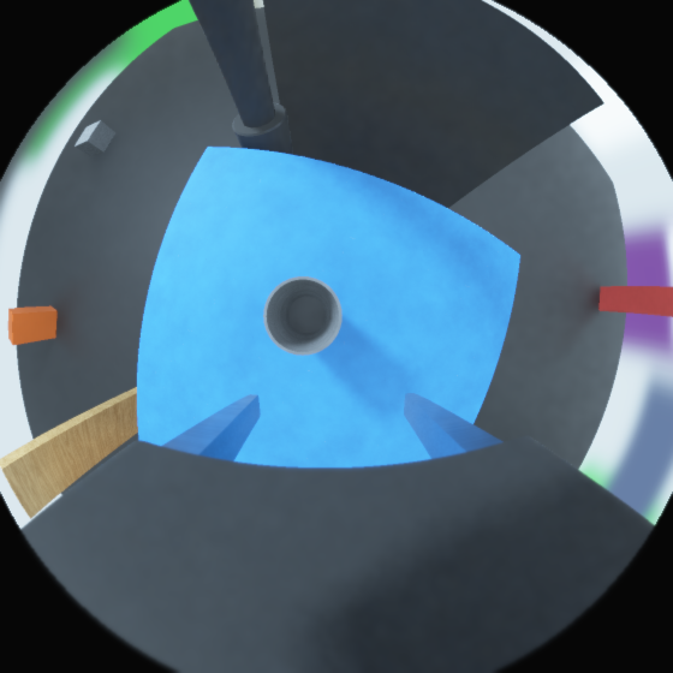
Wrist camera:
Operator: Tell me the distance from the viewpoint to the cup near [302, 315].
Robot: 28.6 cm
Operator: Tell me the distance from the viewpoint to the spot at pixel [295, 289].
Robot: 23.8 cm
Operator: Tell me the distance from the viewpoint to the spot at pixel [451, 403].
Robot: 32.0 cm
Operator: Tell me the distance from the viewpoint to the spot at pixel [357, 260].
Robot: 28.6 cm
